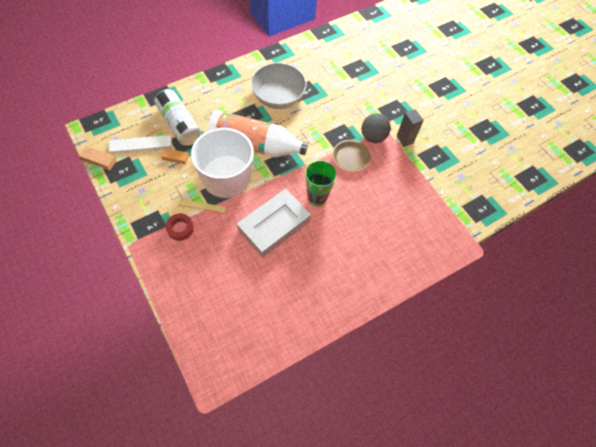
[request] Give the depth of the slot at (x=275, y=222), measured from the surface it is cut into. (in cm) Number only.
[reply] 0.6
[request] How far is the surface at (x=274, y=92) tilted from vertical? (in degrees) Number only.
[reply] 90
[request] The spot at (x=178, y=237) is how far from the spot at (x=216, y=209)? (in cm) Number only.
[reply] 9.8
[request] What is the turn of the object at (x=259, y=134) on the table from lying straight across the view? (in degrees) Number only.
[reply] 16
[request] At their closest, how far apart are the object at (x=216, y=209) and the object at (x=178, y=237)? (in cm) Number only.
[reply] 2.5
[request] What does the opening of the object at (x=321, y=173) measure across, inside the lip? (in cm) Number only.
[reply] 5.9
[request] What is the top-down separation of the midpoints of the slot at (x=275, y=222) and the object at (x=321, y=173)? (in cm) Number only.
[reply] 11.5
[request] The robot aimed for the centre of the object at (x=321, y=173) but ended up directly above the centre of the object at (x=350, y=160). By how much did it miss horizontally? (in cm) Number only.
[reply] 13.1
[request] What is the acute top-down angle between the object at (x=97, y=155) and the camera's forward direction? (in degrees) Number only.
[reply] 74
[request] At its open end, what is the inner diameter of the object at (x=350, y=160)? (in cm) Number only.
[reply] 8.1
